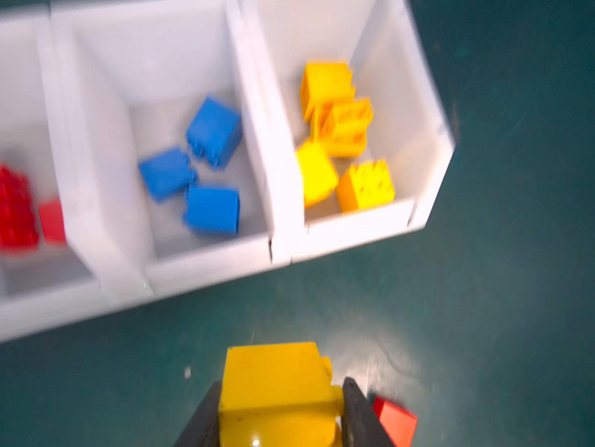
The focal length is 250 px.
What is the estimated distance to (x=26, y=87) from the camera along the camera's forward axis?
7.23 inches

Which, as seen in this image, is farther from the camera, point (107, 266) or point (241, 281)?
point (241, 281)

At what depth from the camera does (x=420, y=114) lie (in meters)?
0.191

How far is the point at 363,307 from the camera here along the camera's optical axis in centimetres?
22.8

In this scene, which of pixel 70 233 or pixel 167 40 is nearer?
pixel 70 233

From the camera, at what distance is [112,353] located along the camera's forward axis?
193 millimetres

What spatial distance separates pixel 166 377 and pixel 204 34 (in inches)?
10.10

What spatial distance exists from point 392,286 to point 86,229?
0.770 ft

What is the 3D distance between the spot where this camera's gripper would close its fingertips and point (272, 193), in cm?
9.3

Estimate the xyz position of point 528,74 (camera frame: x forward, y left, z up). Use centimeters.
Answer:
(29.1, -24.9, 15.1)

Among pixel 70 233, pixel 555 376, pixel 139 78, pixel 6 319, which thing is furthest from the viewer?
pixel 555 376

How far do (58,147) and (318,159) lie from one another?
6.68 inches

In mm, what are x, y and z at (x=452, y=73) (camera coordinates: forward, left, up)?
(278, -162, 147)

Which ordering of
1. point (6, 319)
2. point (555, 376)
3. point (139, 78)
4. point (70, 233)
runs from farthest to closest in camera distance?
1. point (555, 376)
2. point (139, 78)
3. point (6, 319)
4. point (70, 233)

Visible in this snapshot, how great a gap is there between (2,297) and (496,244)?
0.433 meters

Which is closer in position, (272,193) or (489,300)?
(272,193)

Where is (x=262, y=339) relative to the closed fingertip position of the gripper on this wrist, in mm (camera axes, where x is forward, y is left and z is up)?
(118, 25, -40)

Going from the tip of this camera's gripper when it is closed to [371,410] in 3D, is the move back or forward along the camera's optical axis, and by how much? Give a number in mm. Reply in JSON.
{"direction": "back", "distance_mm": 20}

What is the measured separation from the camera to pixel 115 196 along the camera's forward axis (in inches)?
6.43

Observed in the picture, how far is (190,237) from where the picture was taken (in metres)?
0.213

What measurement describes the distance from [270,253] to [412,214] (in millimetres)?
119

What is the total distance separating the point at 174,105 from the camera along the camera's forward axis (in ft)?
0.753

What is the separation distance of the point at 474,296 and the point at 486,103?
7.39 inches

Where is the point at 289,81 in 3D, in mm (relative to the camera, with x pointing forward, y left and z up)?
(248, 9, 129)

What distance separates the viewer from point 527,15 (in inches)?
11.92

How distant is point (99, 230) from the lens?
0.448 feet

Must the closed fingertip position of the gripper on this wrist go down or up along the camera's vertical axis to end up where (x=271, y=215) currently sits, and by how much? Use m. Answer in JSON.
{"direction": "up", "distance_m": 0.059}
